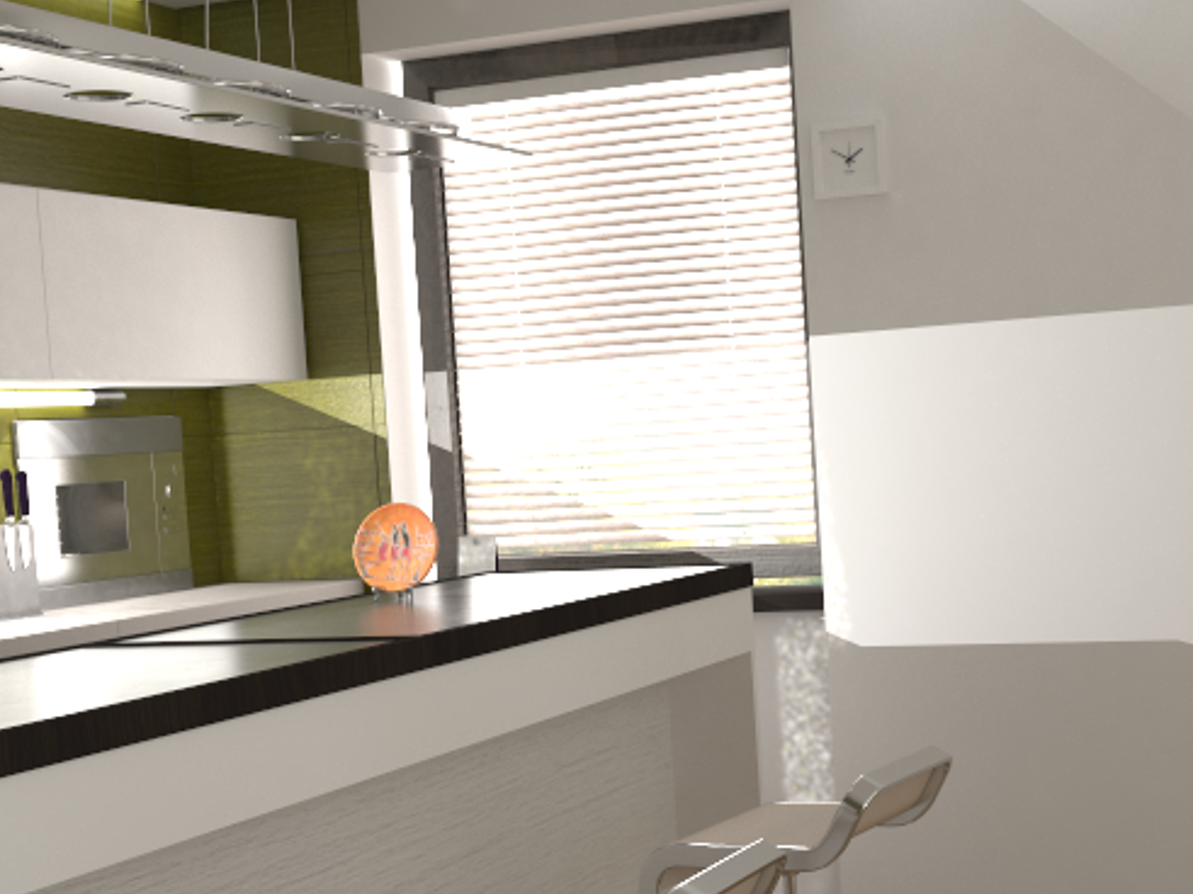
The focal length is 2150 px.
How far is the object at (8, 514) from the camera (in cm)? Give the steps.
Endpoints: (6, 468), (13, 571)
Physical span ≈ 23.9 cm
Span in the image = √((13 − 6)² + (571 − 468)²) = 103 px
Depth = focal length × physical span ÷ span in the image = 2150 × 23.9 ÷ 103 = 498.9 cm
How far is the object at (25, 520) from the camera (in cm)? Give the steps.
Endpoints: (22, 470), (29, 568)
Physical span ≈ 23.1 cm
Span in the image = √((29 − 22)² + (568 − 470)²) = 98 px
Depth = focal length × physical span ÷ span in the image = 2150 × 23.1 ÷ 98 = 506.8 cm
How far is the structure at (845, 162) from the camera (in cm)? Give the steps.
Endpoints: (850, 121), (850, 197)
Physical span ≈ 18.1 cm
Span in the image = 197 − 121 = 76 px
Depth = focal length × physical span ÷ span in the image = 2150 × 18.1 ÷ 76 = 512.0 cm
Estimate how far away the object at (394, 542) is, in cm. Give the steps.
Endpoints: (394, 502), (394, 593)
Physical span ≈ 18.2 cm
Span in the image = 593 − 502 = 91 px
Depth = focal length × physical span ÷ span in the image = 2150 × 18.2 ÷ 91 = 430.0 cm
